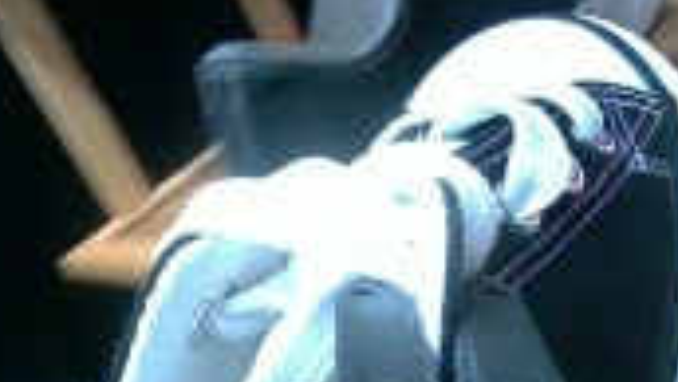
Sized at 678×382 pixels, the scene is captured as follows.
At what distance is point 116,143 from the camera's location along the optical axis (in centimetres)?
38.5

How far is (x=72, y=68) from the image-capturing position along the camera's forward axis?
0.375m

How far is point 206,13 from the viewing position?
3.544ft

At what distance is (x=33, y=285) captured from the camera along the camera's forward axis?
3.003 ft

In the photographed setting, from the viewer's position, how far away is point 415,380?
8.4 cm

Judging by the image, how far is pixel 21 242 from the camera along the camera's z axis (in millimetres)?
910

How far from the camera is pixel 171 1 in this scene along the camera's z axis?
104.7cm

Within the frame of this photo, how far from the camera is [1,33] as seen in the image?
0.365 m
